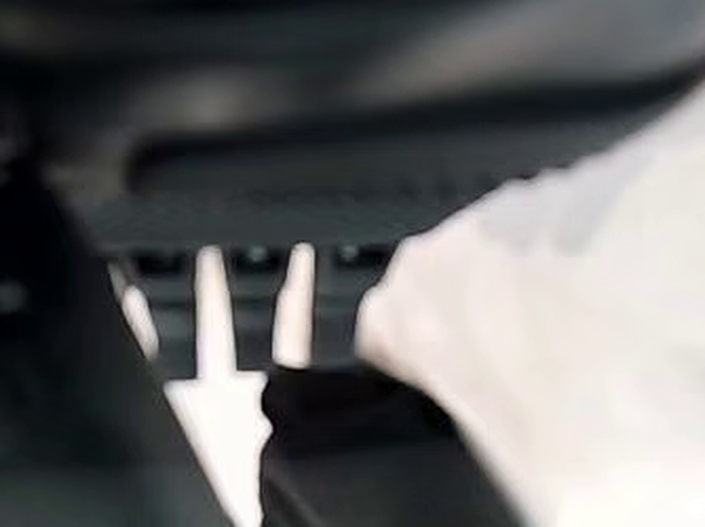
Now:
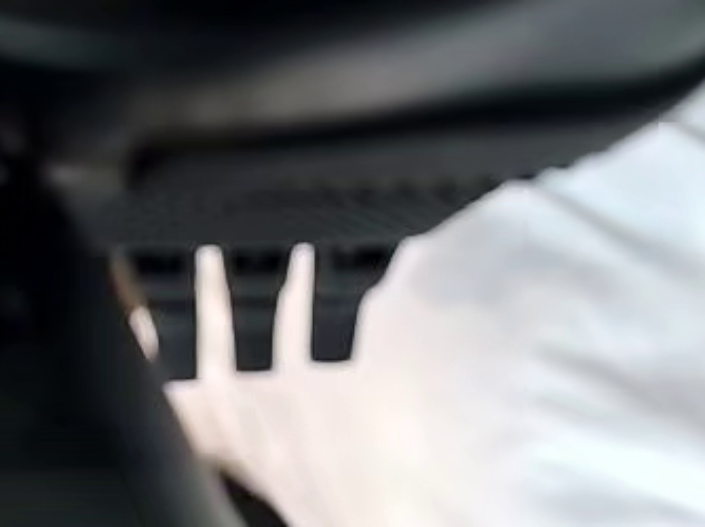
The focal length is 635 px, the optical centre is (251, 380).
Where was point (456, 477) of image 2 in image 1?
[645, 367]
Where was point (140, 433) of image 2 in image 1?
on the gripper
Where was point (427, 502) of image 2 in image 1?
[601, 402]
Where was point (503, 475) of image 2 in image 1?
out of view
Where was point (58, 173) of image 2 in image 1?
on the gripper
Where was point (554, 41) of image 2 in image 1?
on the gripper
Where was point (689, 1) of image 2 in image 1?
on the gripper
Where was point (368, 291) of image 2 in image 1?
on the gripper
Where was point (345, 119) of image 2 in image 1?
on the gripper
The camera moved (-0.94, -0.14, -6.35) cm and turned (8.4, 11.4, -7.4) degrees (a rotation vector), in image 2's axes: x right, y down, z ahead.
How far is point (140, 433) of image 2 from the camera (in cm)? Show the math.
In image 1: it moves with the camera, so can't triangulate
Depth ≈ 6.6 cm
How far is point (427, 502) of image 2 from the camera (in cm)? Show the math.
In image 1: (601, 402)
Lens distortion: small
Without the rotation = (601, 402) rotated by (-8.4, -11.4, 7.4) degrees = (445, 525)
Parallax in y = 525 - 502 = 23 px
Pixels from centre = 525 - 380 = 145 px
Depth = (focal length · move down - pixels from centre · move ahead) / parallax = (635 · (-0.14) - 145 · (-6.35)) / 23 = (-88.9 - (-920.75)) / 23 = 831.85 / 23 = 36.2 cm
